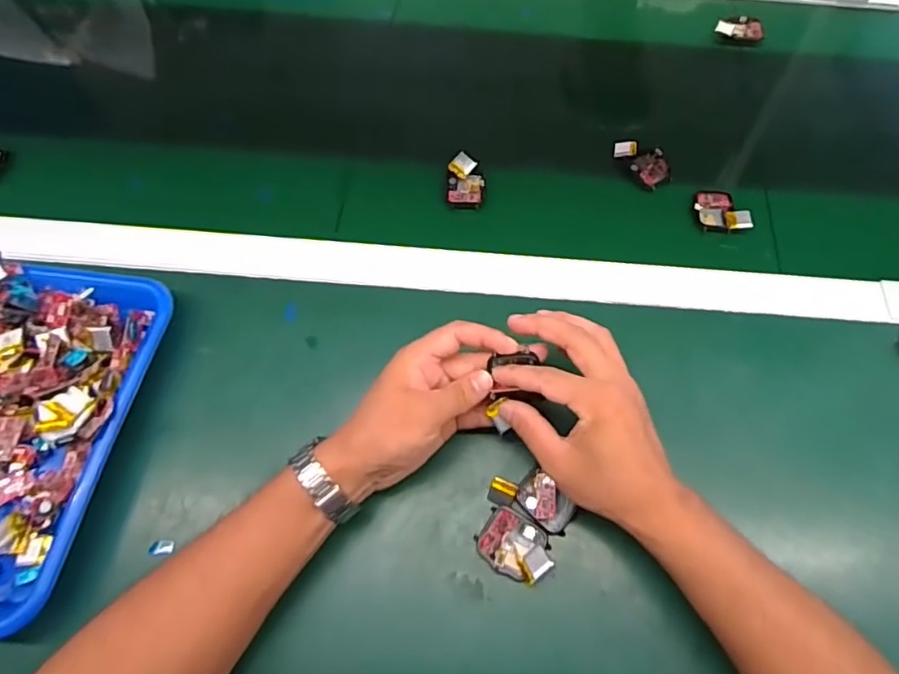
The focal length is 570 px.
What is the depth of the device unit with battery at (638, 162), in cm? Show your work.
Edges: (615, 142), (659, 186)
Physical size ≈ 6.2 cm
Size in pixels = √((659 − 615)² + (186 − 142)²) = 62 px
Depth = focal length × physical size ÷ size in pixels = 570 × 6.2 ÷ 62 = 57.0 cm
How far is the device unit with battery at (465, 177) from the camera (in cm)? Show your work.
Edges: (463, 151), (463, 207)
Physical size ≈ 5.5 cm
Size in pixels = 207 − 151 = 56 px
Depth = focal length × physical size ÷ size in pixels = 570 × 5.5 ÷ 56 = 56.0 cm
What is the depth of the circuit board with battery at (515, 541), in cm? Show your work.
Edges: (484, 524), (548, 572)
Physical size ≈ 5.6 cm
Size in pixels = √((548 − 484)² + (572 − 524)²) = 80 px
Depth = focal length × physical size ÷ size in pixels = 570 × 5.6 ÷ 80 = 39.9 cm
